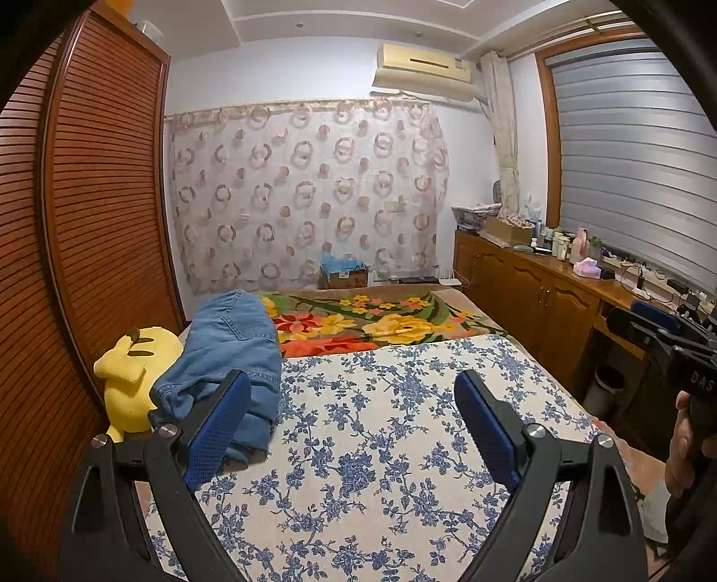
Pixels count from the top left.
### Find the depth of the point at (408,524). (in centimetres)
21 cm or so.

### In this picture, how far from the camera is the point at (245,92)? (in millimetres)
Estimated at 1546 mm.

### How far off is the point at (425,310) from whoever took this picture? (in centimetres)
132 cm from the camera.

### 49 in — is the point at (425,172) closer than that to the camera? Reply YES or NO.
NO.

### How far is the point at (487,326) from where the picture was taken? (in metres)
1.13 m.

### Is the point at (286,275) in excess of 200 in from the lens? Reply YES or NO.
NO.

